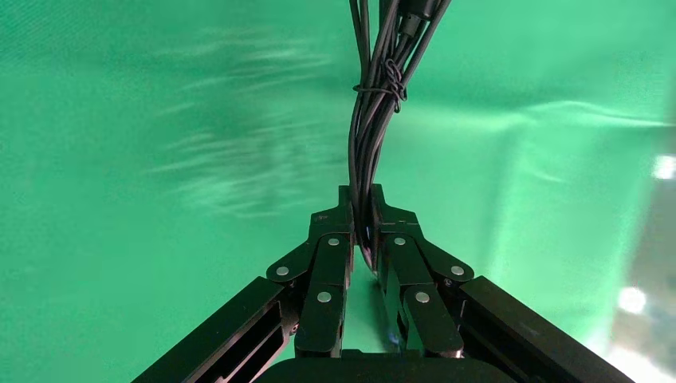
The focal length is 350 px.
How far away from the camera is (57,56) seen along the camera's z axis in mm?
158

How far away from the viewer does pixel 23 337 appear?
0.181 metres

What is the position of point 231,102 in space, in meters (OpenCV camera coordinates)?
(-0.058, -0.050, 0.186)

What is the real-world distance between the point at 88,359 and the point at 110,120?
0.440 ft

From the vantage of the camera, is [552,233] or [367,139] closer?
[367,139]

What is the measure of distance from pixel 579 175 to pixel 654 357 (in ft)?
0.887

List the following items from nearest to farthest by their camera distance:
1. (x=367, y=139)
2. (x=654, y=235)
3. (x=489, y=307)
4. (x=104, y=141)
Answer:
(x=489, y=307) → (x=367, y=139) → (x=104, y=141) → (x=654, y=235)

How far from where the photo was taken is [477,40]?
0.734 feet

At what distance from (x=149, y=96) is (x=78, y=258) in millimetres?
93

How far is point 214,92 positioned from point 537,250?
0.895 feet

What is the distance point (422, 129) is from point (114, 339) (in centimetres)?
22.2

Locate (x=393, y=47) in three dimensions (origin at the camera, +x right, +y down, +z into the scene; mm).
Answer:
(19, -53, 124)

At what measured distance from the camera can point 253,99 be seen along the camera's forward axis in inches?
7.45

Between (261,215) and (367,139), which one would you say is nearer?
(367,139)

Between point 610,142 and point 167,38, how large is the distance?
0.330 meters

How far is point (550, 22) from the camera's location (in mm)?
238

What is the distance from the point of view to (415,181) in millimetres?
234

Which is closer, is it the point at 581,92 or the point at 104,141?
the point at 104,141

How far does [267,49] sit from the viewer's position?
0.185 meters

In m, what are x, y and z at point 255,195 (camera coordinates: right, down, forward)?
(-0.049, 0.000, 0.202)

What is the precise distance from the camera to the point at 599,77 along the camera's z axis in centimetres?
26.3

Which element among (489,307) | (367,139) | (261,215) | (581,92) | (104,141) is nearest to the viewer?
(489,307)

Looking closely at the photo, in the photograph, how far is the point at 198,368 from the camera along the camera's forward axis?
0.069 m
